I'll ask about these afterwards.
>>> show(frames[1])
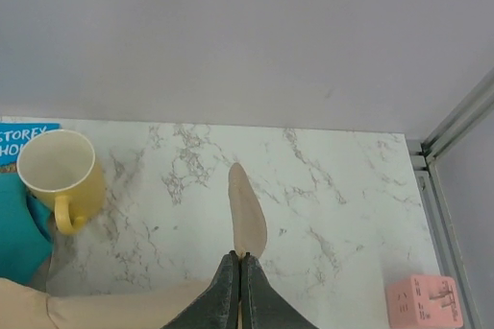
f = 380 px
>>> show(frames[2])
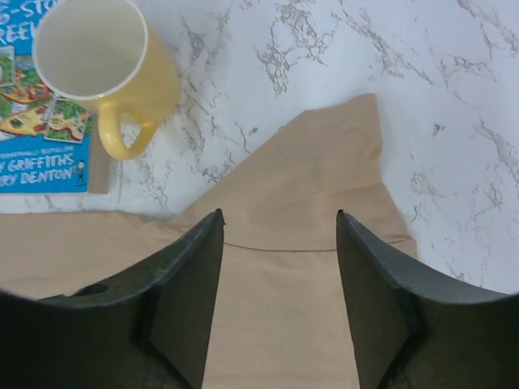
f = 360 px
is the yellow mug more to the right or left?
left
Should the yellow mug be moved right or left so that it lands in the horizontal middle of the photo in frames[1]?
right
